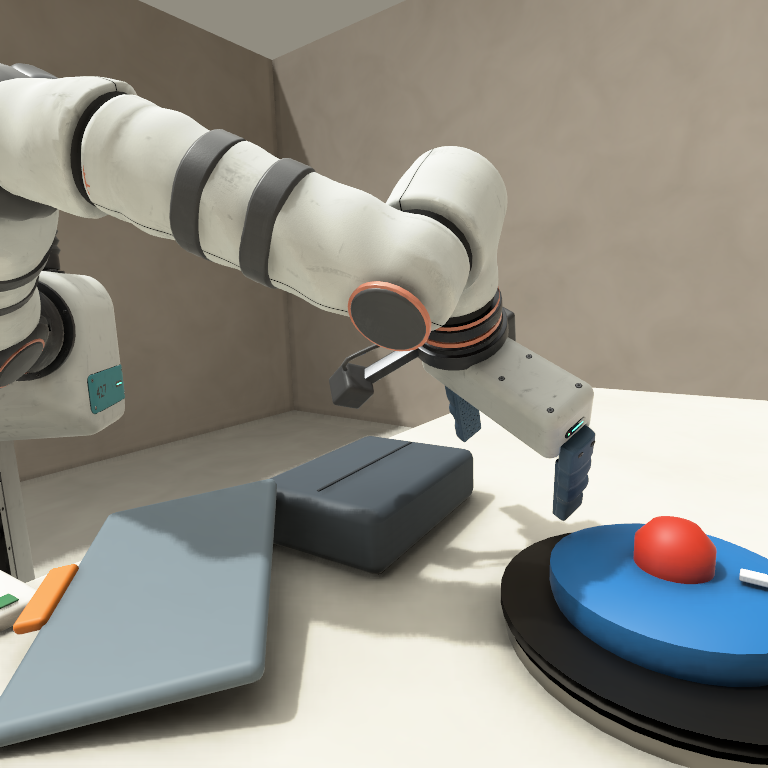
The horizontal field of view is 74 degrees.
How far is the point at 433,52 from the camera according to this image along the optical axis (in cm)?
331.6

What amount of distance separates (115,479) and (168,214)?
3101mm

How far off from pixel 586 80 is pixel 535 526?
10.251 ft

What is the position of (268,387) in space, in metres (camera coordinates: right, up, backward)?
(-0.985, -0.030, -4.376)

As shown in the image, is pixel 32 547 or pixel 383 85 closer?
pixel 32 547

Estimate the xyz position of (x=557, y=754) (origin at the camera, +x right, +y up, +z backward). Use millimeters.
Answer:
(75, -161, -223)

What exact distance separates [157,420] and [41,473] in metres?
0.76

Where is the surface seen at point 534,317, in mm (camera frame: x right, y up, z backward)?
(935, 413, -3186)

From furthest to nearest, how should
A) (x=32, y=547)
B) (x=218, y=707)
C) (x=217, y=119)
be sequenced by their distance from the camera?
(x=217, y=119) → (x=32, y=547) → (x=218, y=707)

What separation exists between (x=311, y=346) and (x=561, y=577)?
13.704ft

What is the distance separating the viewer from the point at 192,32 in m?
3.59

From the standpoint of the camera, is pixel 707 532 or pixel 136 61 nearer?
pixel 707 532

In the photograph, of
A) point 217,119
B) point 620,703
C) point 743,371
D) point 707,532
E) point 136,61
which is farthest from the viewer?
point 217,119

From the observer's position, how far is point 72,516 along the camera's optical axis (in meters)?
2.44

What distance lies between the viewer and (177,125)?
25.6 centimetres

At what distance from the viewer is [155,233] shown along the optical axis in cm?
27.8

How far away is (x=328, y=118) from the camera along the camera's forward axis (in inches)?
153.64

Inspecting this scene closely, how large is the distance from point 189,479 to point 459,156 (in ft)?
9.60

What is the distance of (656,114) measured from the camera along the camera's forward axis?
264.2 centimetres

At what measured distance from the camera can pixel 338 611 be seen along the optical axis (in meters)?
0.33

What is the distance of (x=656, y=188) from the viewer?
105.98 inches

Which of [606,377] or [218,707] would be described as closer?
[218,707]

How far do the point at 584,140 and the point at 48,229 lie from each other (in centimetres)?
310.0
